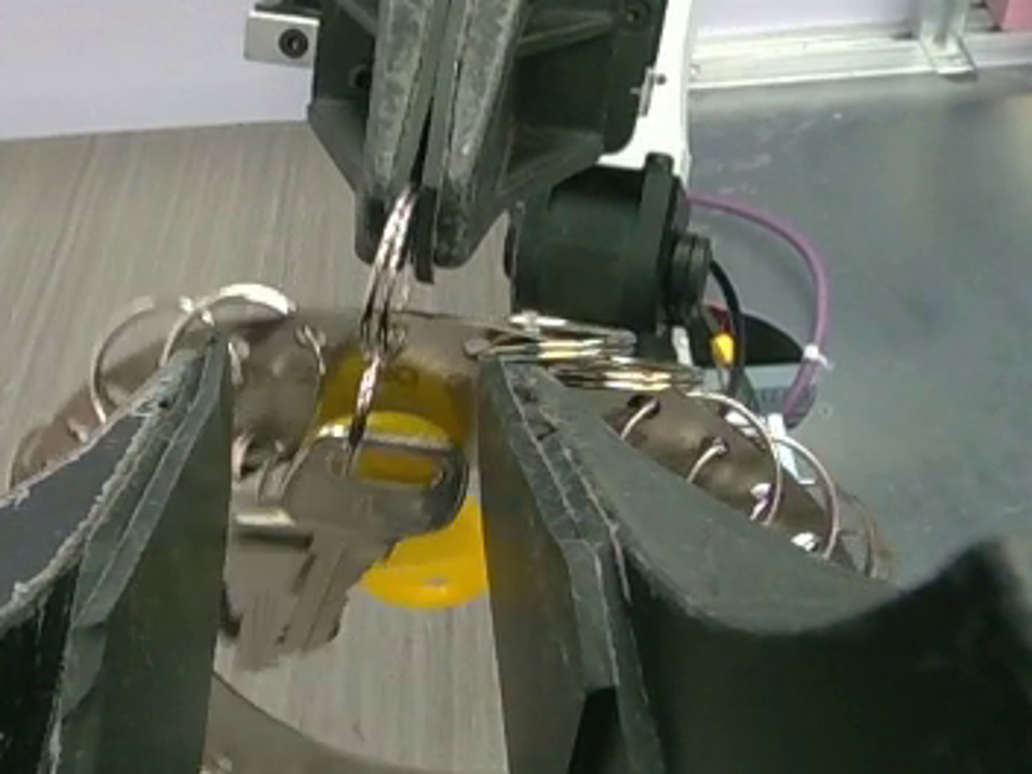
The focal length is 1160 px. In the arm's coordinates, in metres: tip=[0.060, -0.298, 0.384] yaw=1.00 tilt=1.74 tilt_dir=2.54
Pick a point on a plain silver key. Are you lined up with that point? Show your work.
Plain silver key: at (326, 546)
Spot straight below the gripper: (376, 453)
Error right in the picture ≈ -0.009 m
Error up in the picture ≈ -0.007 m
Picture right, in the arm's axes = (cos(yaw), sin(yaw)) = (cos(1.00), sin(1.00)) = (0.540, 0.841)
Picture up, in the arm's axes = (-sin(yaw), cos(yaw)) = (-0.841, 0.540)
Move = error right * picture right + error up * picture up = -0.009 * (0.540, 0.841) + (-0.007) * (-0.841, 0.540) = (0.001, -0.011) m
Goal = tip + move = (0.060, -0.298) + (0.001, -0.011) = (0.061, -0.309) m
Length of the move = sqrt(0.001^2 + (-0.011)^2) = 0.011 m
Lined up (within 0.02 m)? 0.011 < 0.02, so yes
